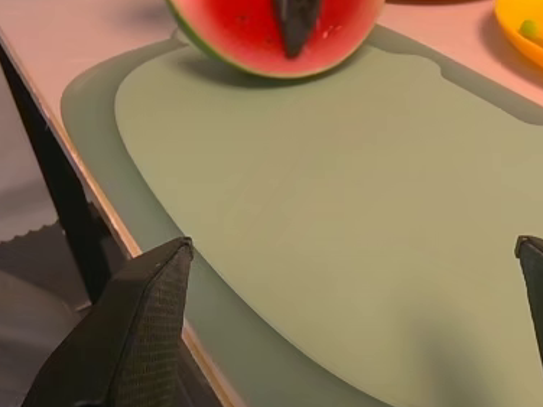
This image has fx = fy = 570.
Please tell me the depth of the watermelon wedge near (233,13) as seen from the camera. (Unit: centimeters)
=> Roughly 30.9 centimeters from the viewpoint.
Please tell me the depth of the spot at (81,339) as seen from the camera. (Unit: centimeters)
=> Roughly 9.1 centimeters from the viewpoint.
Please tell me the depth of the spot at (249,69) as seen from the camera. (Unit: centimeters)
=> Roughly 31.5 centimeters from the viewpoint.
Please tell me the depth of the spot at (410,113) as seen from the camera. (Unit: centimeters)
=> Roughly 30.1 centimeters from the viewpoint.
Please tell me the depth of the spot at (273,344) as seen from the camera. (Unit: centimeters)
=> Roughly 20.0 centimeters from the viewpoint.
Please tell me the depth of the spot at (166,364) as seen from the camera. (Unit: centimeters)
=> Roughly 10.9 centimeters from the viewpoint.
